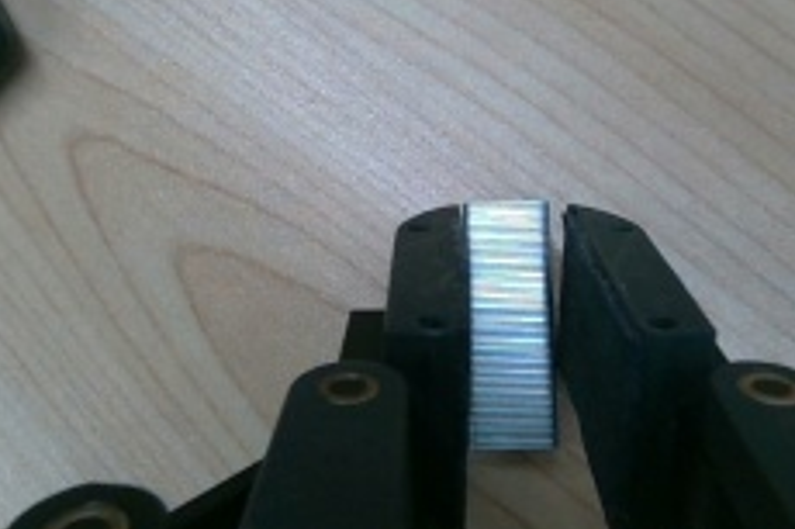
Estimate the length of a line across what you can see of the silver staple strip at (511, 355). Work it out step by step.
True span ~ 3.2 cm
Opposite edges: (509, 201), (513, 447)
Apparent span = sqrt((513 - 509)**2 + (447 - 201)**2) = 246 px
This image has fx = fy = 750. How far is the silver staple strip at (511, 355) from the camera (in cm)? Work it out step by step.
Depth = focal length * true span / apparent span = 750 * 3.2 / 246 = 9.8 cm
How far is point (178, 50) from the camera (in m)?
0.13
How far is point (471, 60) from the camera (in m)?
0.13
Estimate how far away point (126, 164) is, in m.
0.13
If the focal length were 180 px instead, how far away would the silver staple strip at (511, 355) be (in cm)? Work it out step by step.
Depth = focal length * true span / apparent span = 180 * 3.2 / 246 = 2.3 cm
